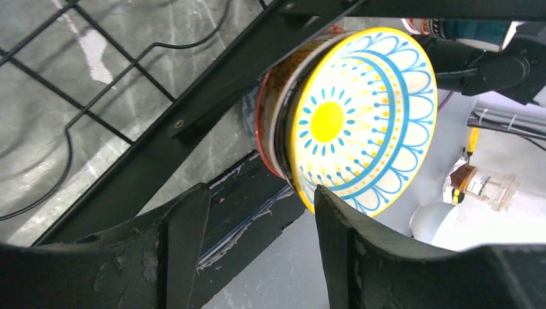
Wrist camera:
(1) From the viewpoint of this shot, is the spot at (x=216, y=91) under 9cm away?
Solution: no
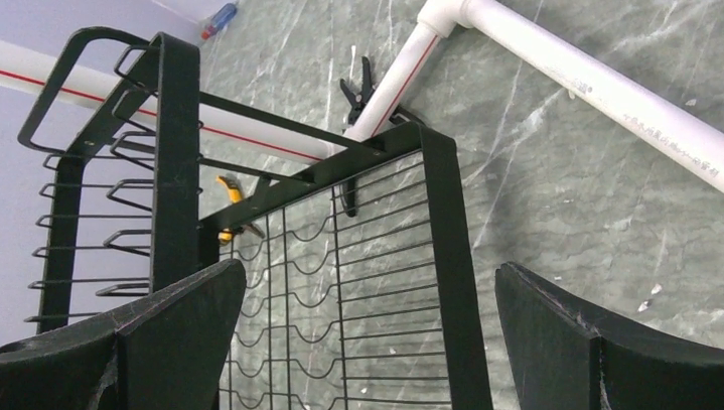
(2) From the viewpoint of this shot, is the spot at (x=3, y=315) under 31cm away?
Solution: no
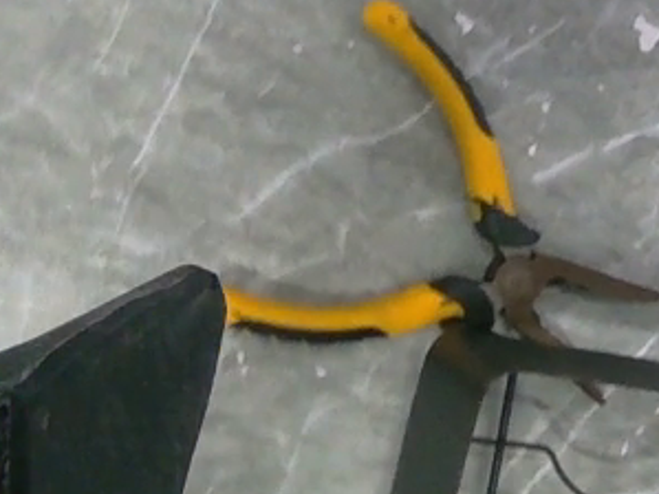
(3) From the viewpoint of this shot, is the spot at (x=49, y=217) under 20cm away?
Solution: no
